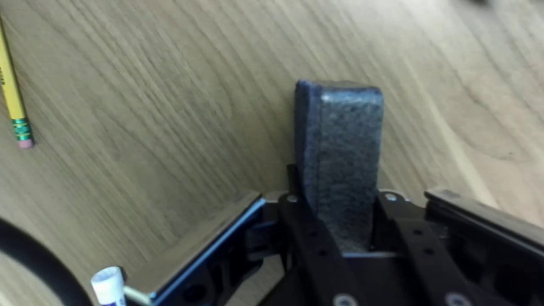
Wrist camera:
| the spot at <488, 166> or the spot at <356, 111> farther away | the spot at <488, 166> |
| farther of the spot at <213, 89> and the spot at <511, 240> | the spot at <213, 89> |
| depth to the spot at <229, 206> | 12 centimetres |
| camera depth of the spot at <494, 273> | 10 centimetres |
